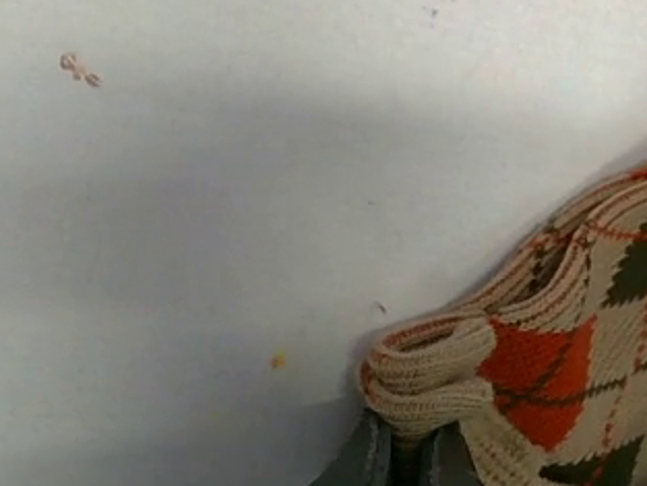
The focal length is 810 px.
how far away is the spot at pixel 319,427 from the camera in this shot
Approximately 15.0 cm

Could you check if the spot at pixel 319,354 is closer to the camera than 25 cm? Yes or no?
Yes

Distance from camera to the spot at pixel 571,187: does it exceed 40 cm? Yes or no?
No

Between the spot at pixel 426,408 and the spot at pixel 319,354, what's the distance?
Approximately 2.2 cm

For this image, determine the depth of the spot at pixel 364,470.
Approximately 10.9 cm

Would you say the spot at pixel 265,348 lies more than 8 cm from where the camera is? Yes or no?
Yes

